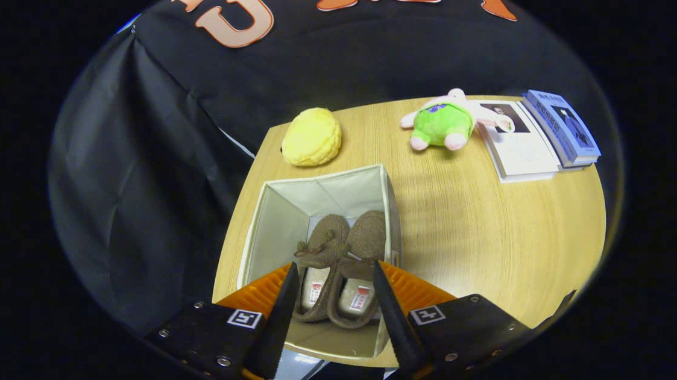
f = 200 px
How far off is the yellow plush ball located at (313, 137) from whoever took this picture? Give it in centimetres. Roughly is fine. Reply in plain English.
The depth of the yellow plush ball located at (313, 137) is 43 centimetres.
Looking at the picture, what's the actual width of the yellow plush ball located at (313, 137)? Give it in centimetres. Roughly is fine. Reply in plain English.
From the image, the width of the yellow plush ball located at (313, 137) is estimated at 14 centimetres.
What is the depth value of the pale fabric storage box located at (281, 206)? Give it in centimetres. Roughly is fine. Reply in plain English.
The camera is separated from the pale fabric storage box located at (281, 206) by 31 centimetres.
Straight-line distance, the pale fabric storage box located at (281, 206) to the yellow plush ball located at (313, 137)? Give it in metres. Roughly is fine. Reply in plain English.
Going straight from the pale fabric storage box located at (281, 206) to the yellow plush ball located at (313, 137) covers 0.20 metres.
